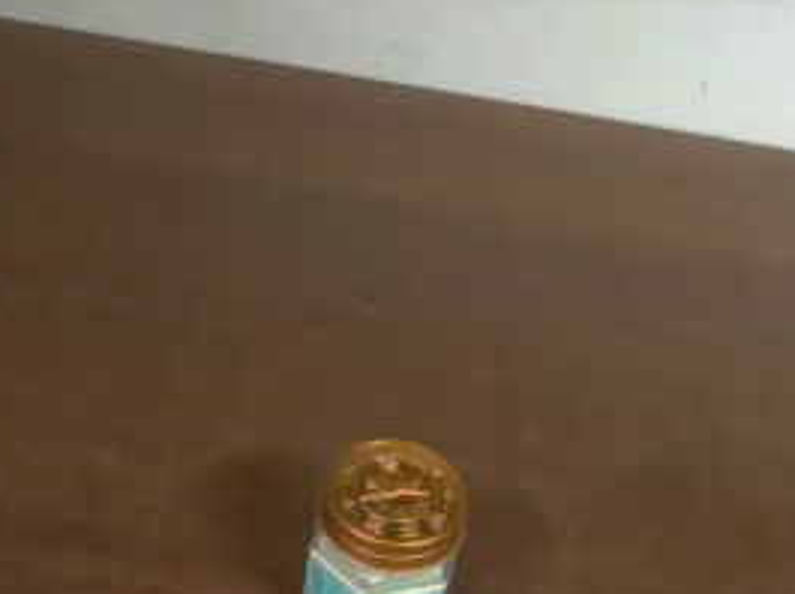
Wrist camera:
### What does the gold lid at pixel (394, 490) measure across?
3.8 centimeters.

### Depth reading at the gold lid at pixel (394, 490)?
26.6 centimeters.

